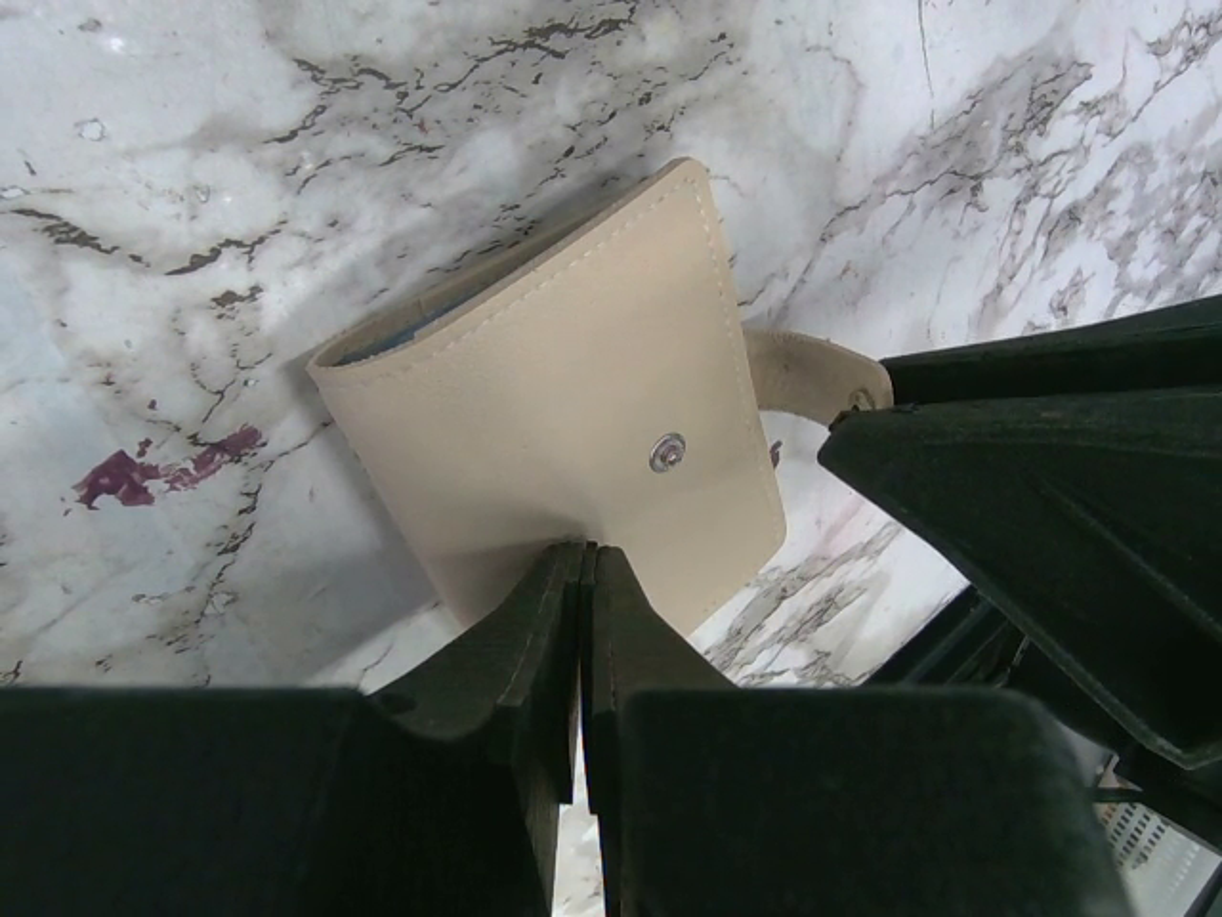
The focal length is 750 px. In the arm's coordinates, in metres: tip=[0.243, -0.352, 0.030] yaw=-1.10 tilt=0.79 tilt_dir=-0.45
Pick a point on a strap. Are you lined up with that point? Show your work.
Strap: at (808, 377)
Going straight down, the gripper lands at: (535, 529)
Error right in the image ≈ 0.055 m
Error up in the image ≈ 0.029 m
Image right, in the arm's axes = (cos(yaw), sin(yaw)) = (cos(-1.10), sin(-1.10)) = (0.454, -0.891)
Image up, in the arm's axes = (-sin(yaw), cos(yaw)) = (0.891, 0.454)
Move = error right * image right + error up * image up = 0.055 * (0.454, -0.891) + 0.029 * (0.891, 0.454) = (0.051, -0.036) m
New position = tip + move = (0.243, -0.352) + (0.051, -0.036) = (0.294, -0.388) m
Length of the move = sqrt(0.051^2 + (-0.036)^2) = 0.062 m
Lined up (within 0.02 m)? 0.062 >= 0.02, so no
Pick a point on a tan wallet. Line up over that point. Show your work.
Tan wallet: at (575, 390)
Going straight down, the gripper lands at: (535, 529)
Error right in the image ≈ -0.004 m
Error up in the image ≈ 0.038 m
Image right, in the arm's axes = (cos(yaw), sin(yaw)) = (cos(-1.10), sin(-1.10)) = (0.454, -0.891)
Image up, in the arm's axes = (-sin(yaw), cos(yaw)) = (0.891, 0.454)
Move = error right * image right + error up * image up = -0.004 * (0.454, -0.891) + 0.038 * (0.891, 0.454) = (0.032, 0.021) m
New position = tip + move = (0.243, -0.352) + (0.032, 0.021) = (0.275, -0.331) m
Length of the move = sqrt(0.032^2 + 0.021^2) = 0.038 m
Lined up before moving (within 0.02 m)? 0.038 >= 0.02, so no
